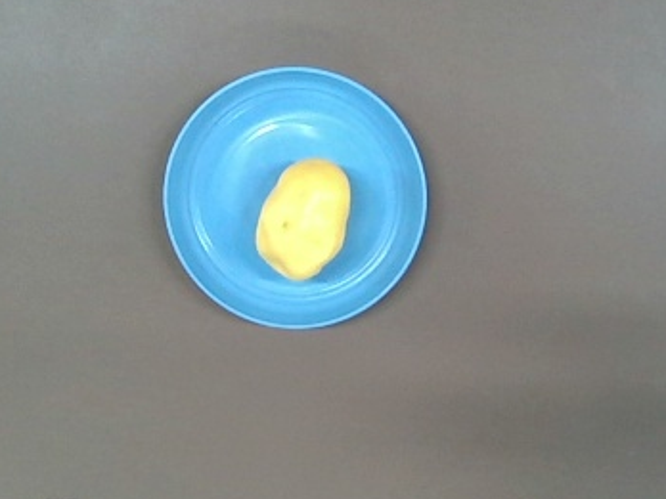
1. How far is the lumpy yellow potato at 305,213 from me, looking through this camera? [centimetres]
Approximately 53.5 cm
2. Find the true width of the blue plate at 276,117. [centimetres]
Approximately 19.9 cm
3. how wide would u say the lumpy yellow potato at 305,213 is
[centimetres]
Approximately 6.2 cm
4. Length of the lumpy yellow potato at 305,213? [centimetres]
Approximately 8.8 cm
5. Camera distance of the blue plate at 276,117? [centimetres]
Approximately 56.7 cm
